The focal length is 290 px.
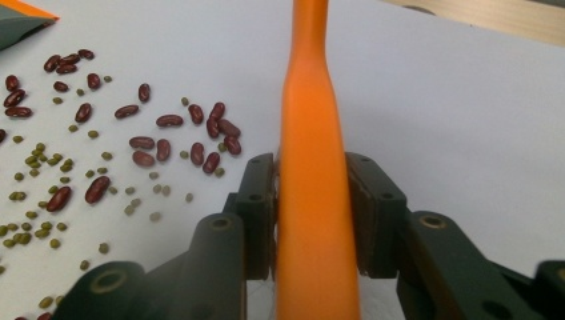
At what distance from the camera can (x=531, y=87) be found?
0.20 meters

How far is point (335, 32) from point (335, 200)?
199 millimetres

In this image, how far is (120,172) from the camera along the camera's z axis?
17.4cm

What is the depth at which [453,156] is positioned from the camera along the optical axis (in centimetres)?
17.6

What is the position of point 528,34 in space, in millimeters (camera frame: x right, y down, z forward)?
(225, -115, 263)

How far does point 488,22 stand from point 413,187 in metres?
0.22

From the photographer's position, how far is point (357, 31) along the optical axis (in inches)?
9.47

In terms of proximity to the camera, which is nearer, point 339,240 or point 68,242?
point 339,240

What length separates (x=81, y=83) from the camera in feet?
0.71

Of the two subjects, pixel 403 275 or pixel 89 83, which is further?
pixel 89 83

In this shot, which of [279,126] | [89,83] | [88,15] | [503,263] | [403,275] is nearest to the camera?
[403,275]

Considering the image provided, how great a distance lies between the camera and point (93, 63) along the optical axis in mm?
229

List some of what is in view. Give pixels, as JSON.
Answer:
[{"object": "brush", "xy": [309, 100]}]

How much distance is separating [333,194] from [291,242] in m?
0.02

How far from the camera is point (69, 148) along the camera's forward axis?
18.5cm

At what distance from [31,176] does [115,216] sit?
2.56 inches

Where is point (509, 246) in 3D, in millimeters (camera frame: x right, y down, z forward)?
(117, 44, 147)

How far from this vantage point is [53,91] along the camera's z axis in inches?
8.40
